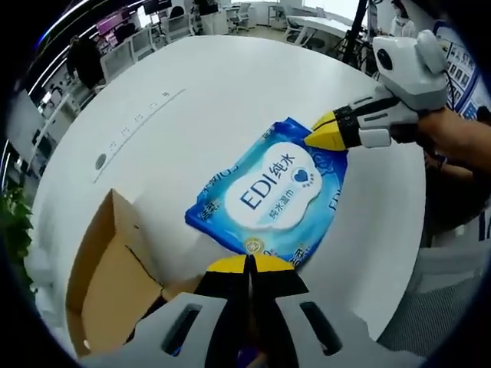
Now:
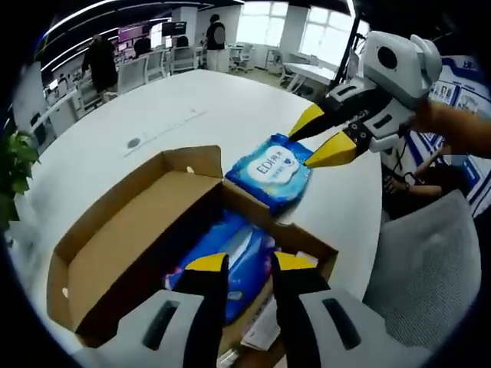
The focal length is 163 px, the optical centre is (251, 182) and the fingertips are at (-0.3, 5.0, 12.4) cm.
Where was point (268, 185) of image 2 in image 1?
[258, 233]
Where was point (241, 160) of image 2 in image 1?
[213, 183]
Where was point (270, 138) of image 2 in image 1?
[272, 128]
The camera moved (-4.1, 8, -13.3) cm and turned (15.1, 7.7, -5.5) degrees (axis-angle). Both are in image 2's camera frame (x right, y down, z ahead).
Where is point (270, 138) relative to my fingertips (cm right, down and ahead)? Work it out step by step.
Match in image 1: (272, 128)
Lens distortion: small
With the camera's turn undone = (272, 128) rotated by (-15.1, -7.7, 5.5) degrees = (252, 174)
Shift in y = 174 - 138 = 36 px
Pixels from centre = 174 - 182 = -8 px
Depth = (focal length · move down - pixels from centre · move ahead) / shift = (163 · 8 - (-8) · (-13.3)) / 36 = (1304 - 106.4) / 36 = 1197.6 / 36 = 33.3 cm
Right of the camera ≈ 4.0 cm
Down from the camera ≈ -9.3 cm
Offset = (right, down, depth) - fingertips = (4.0, -9.3, 33.3) - (-0.3, 5.0, 12.4) = (4.3, -14.3, 20.9) cm
Between the fingers? no
